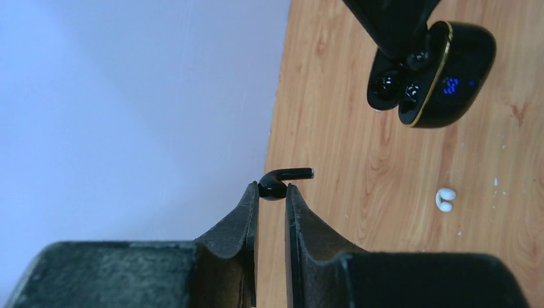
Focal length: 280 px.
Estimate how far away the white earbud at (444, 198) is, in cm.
32.9
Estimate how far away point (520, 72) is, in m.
0.287
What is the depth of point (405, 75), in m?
0.148
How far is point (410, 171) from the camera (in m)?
0.378
